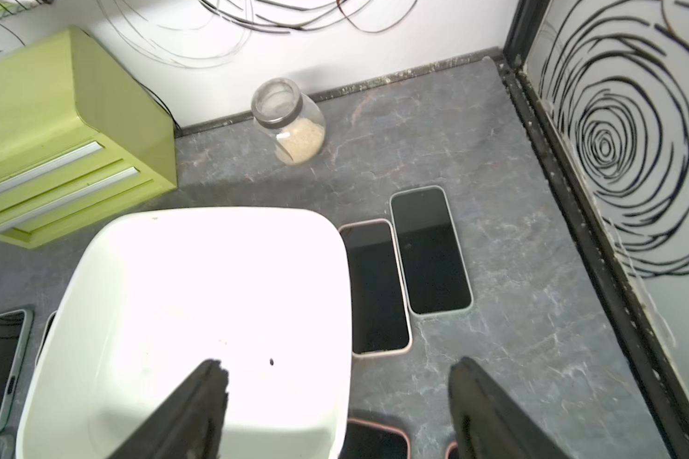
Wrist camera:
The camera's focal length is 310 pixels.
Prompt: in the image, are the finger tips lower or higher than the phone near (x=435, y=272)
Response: lower

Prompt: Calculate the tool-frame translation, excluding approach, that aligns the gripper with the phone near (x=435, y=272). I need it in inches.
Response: right 4.5 in, down 6.1 in

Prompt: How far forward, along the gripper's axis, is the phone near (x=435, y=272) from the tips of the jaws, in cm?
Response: around 23.6 cm

